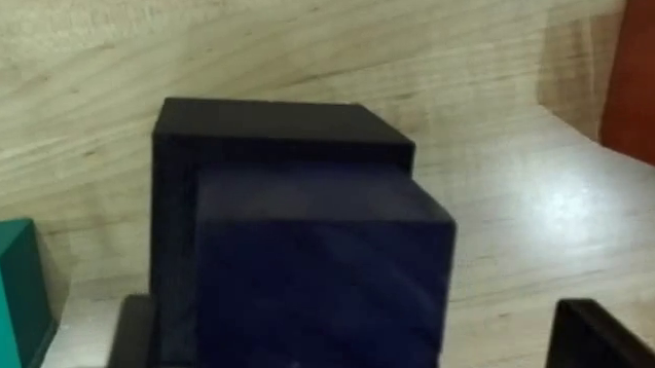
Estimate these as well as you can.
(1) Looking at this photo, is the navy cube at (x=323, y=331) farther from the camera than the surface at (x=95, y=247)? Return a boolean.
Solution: False
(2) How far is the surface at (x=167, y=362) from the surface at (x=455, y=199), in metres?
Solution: 0.122 m
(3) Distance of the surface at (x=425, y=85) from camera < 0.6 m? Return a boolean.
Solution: True
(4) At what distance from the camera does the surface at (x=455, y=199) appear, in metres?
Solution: 0.273 m
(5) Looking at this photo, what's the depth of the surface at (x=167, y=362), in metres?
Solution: 0.199 m
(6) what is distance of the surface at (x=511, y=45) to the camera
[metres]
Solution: 0.262 m
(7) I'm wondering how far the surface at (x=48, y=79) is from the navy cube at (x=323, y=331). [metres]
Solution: 0.146 m
